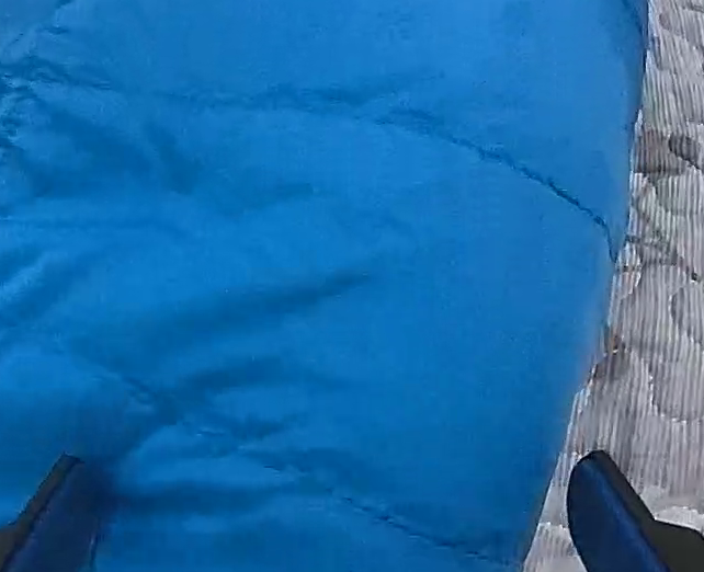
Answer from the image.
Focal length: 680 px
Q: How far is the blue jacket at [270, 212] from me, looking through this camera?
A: 0.113m
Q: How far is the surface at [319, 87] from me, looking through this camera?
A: 0.121m
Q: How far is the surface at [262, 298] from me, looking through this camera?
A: 0.106m
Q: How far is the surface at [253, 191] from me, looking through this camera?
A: 0.115m
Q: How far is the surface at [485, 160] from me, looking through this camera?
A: 0.110m
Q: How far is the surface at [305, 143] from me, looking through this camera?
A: 0.117m
